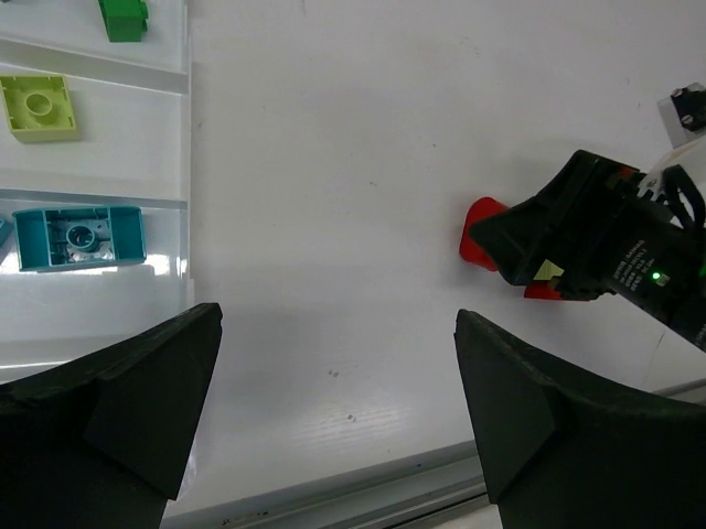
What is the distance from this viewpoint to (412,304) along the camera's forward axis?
0.38m

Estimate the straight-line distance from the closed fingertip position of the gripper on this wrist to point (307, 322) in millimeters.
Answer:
194

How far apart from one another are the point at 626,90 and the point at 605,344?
1.040 feet

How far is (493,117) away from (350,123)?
16.5 cm

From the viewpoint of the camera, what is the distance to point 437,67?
1.318ft

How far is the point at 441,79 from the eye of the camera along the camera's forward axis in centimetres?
40.4

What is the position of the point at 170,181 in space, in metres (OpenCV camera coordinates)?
(-0.124, -0.059, 0.292)

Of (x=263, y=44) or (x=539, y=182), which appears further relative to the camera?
(x=539, y=182)

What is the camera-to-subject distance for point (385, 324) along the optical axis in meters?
0.37

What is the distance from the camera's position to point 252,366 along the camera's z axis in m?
0.32

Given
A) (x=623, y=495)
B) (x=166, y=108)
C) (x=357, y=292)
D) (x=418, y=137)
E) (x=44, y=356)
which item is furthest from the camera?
(x=418, y=137)

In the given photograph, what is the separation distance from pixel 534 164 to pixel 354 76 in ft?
0.73

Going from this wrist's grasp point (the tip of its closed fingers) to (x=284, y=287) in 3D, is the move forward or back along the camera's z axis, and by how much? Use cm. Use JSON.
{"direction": "forward", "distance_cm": 18.1}

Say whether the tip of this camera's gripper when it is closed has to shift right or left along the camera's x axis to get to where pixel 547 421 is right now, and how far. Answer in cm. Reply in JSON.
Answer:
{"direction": "right", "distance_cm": 4.1}

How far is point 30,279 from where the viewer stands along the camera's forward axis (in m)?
0.26

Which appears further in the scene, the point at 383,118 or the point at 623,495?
the point at 383,118

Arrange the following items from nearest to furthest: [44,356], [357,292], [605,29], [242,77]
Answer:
[44,356]
[242,77]
[357,292]
[605,29]

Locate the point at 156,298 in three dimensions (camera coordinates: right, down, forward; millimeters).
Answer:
(-130, 20, 286)

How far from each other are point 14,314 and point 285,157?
0.662ft

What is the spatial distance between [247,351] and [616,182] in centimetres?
27.3

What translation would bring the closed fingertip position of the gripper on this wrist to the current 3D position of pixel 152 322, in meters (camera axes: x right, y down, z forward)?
(-0.126, 0.019, 0.135)

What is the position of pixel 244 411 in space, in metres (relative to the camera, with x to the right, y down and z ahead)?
(-0.079, 0.105, 0.316)

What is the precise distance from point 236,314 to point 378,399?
14.2cm

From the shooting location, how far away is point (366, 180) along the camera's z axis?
0.36 m

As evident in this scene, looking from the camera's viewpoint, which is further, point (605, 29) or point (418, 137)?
point (605, 29)

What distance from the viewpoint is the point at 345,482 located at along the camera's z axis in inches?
14.04

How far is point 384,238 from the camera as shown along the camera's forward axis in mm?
372
